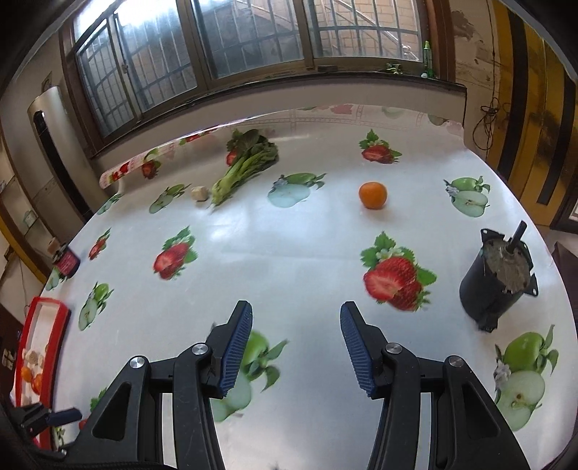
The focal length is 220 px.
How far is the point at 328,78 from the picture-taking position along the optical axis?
0.81m

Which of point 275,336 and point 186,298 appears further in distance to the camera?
point 186,298

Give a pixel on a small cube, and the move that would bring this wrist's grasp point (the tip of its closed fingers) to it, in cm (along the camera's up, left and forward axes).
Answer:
(199, 192), offset (12.9, 15.6, 20.4)

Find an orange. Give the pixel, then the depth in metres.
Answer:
[372,195], 0.249 metres

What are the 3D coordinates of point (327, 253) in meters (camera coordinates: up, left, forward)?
(-0.005, -0.034, 0.229)

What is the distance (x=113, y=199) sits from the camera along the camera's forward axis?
468 mm

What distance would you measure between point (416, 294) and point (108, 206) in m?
0.70

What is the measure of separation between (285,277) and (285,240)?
0.05m

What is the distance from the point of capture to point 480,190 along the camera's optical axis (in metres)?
0.23

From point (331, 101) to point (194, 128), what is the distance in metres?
0.81

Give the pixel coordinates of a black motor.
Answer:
(498,282)

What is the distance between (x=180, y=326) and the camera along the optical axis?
0.20 meters

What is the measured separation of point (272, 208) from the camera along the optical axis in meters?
0.29

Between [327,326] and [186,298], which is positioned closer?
[327,326]

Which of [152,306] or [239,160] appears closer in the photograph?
[152,306]

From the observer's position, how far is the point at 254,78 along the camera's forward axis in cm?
92.7

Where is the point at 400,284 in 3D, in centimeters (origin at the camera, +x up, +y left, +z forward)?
(-3.3, -9.9, 19.0)

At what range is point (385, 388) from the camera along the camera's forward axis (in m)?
0.06

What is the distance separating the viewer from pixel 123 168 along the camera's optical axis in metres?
0.39

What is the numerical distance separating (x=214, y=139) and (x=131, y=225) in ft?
0.81
